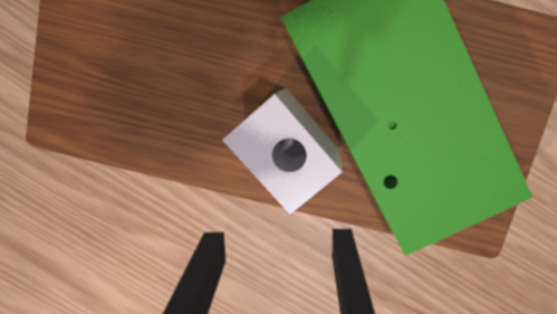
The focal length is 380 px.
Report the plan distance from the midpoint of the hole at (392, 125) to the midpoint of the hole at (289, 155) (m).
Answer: approximately 0.073 meters
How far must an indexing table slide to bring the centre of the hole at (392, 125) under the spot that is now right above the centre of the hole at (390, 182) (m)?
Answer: approximately 0.042 meters
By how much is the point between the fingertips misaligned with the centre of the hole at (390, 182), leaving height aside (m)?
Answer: approximately 0.067 meters
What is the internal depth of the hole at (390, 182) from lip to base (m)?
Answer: approximately 0.021 meters
